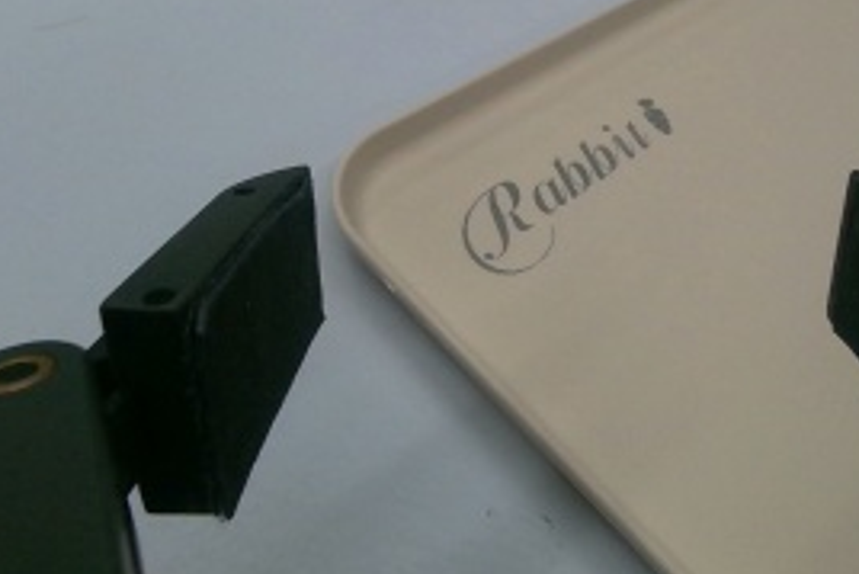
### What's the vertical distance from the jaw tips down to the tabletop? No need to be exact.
4 inches

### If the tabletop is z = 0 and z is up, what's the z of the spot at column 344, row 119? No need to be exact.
0 inches

